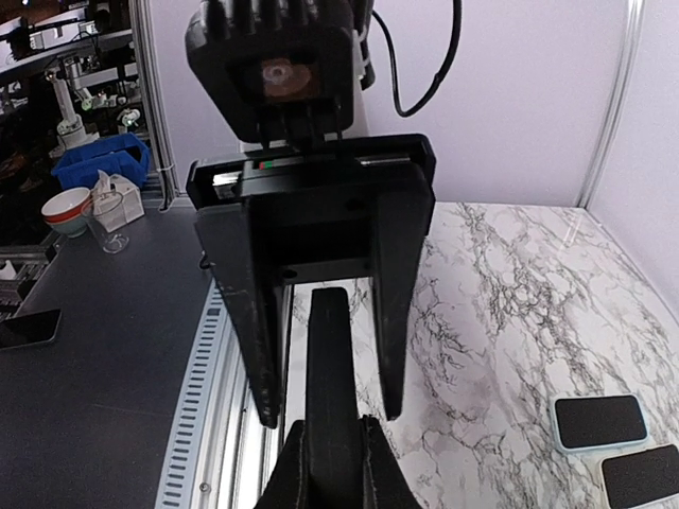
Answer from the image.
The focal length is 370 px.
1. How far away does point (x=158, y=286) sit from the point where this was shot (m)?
0.545 m
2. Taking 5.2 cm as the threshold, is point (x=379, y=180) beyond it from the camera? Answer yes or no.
Yes
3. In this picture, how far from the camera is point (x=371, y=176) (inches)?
5.2 in
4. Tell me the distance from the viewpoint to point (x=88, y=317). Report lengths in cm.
48.2 cm
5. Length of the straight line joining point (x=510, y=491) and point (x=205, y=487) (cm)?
32.1 cm
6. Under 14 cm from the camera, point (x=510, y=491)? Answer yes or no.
No
